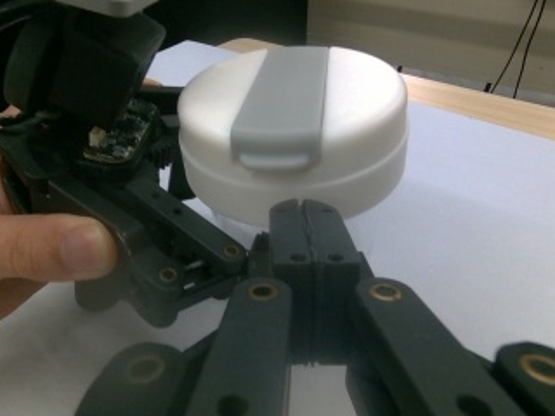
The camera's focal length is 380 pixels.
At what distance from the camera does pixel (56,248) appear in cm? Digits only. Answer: 10.0
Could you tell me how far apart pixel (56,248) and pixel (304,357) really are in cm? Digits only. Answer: 7.1
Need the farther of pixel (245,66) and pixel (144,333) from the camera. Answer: pixel (144,333)
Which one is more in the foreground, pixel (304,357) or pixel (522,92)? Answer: pixel (304,357)
